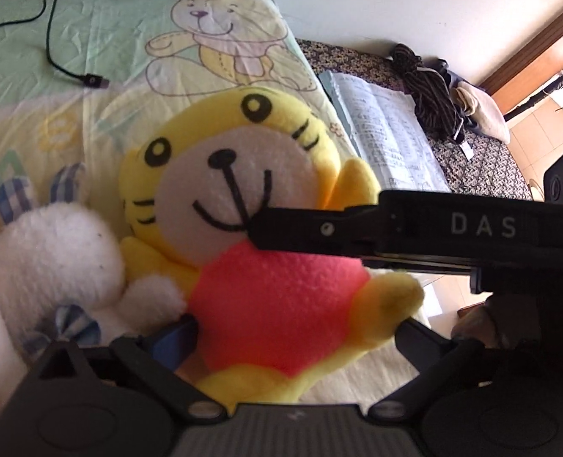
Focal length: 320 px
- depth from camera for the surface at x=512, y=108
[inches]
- Close to 39.6 inches.
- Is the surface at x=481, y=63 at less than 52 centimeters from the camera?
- no
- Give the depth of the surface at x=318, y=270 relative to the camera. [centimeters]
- 13.3 centimeters, roughly.
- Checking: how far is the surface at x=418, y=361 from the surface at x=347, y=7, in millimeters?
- I'd say 641 millimeters.
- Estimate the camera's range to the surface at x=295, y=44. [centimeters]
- Around 32.9 centimeters.
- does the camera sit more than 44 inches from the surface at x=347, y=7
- no
